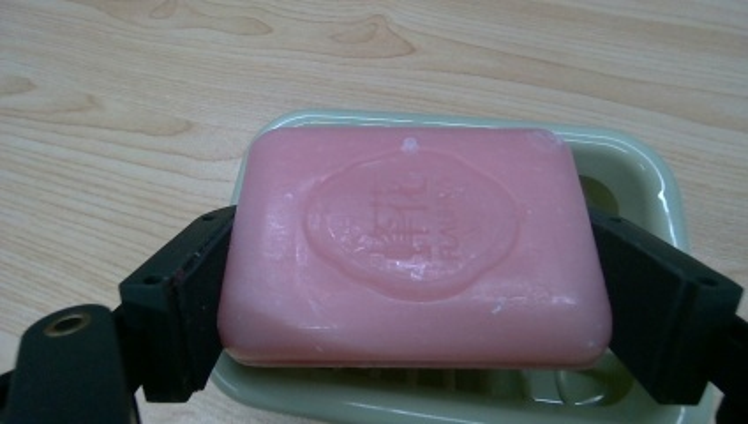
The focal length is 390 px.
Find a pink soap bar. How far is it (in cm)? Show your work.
Pixel: (413, 253)
Edges: (230, 247), (595, 247)
Size in pixels = 595 − 230 = 365 px
Real size ≈ 7.2 cm
Distance = focal length × real size ÷ size in pixels = 390 × 7.2 ÷ 365 = 7.7 cm
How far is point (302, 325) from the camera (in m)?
0.07
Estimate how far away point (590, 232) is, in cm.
7.6
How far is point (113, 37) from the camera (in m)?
0.18
